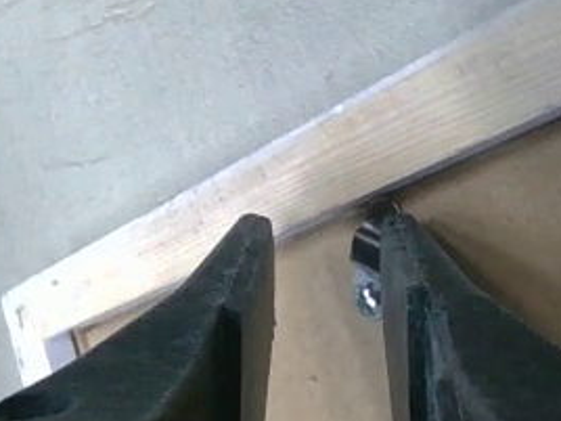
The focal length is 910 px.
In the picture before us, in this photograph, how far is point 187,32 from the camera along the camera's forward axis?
19.9 cm

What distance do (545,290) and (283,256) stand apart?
0.202ft

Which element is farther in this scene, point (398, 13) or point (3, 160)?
point (3, 160)

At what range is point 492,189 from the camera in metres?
0.146

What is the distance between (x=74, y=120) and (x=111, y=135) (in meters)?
0.017

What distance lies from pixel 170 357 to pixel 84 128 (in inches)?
6.04

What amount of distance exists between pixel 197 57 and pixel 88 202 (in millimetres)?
58

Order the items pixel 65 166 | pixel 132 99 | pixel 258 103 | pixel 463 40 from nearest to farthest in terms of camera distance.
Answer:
pixel 463 40
pixel 258 103
pixel 132 99
pixel 65 166

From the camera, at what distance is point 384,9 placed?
160 mm

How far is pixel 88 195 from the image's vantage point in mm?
236

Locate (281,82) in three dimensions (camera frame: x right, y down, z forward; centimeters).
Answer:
(0.0, -2.6, 18.1)

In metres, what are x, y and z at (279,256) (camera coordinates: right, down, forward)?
(0.000, 0.009, 0.188)

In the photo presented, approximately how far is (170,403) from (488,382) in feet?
0.090

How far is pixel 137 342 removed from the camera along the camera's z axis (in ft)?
0.307

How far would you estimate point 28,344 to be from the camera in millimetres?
258

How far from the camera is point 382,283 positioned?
0.157 m

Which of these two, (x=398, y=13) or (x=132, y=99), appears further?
(x=132, y=99)

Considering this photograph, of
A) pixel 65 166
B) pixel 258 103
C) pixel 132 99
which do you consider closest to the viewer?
pixel 258 103

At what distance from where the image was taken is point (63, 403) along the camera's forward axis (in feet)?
0.252

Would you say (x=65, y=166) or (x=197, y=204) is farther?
(x=65, y=166)

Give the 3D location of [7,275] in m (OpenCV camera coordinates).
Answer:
(-0.079, 0.018, 0.273)

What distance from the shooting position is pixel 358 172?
0.163 meters

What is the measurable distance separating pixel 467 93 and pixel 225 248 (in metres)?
0.048
